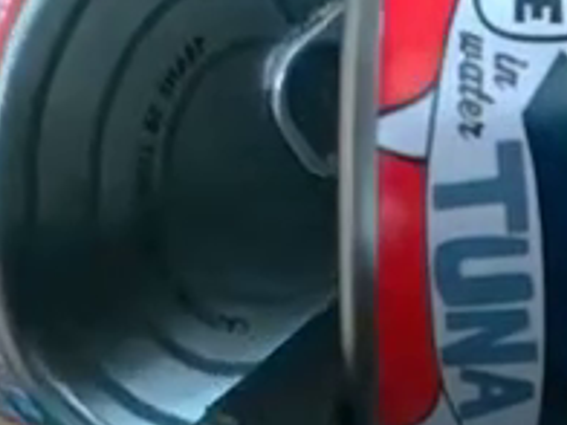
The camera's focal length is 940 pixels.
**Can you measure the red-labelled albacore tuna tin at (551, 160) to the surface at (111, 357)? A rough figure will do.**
6 cm

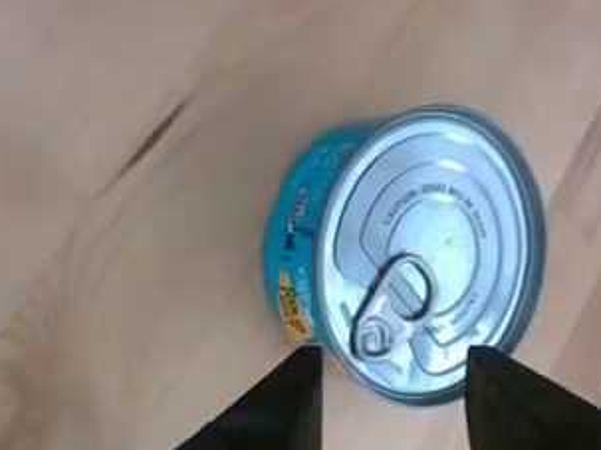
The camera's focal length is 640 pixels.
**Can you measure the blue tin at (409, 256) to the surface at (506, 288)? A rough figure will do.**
4 cm

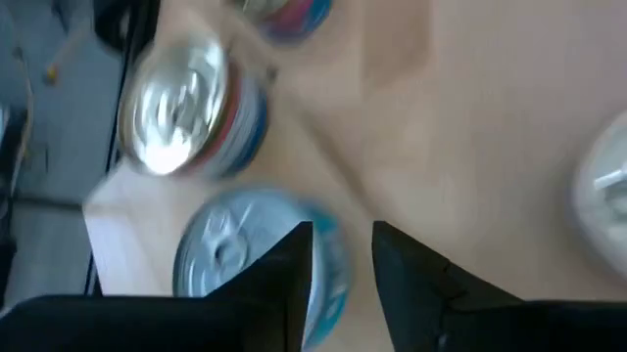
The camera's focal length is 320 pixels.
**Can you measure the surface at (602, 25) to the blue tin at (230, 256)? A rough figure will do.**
23 cm

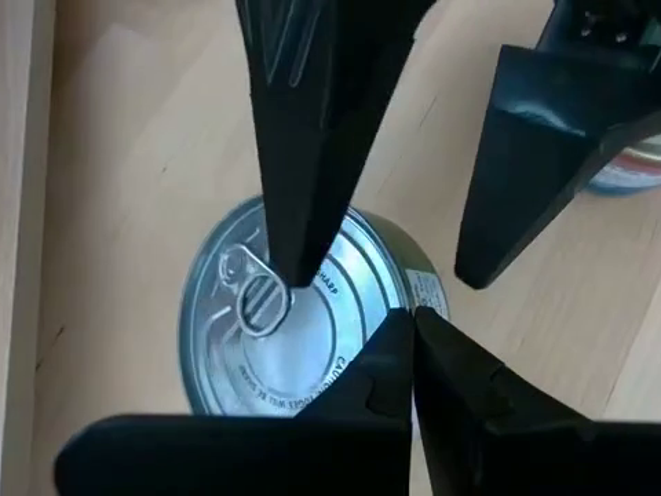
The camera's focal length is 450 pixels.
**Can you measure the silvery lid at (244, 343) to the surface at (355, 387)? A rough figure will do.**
6 cm

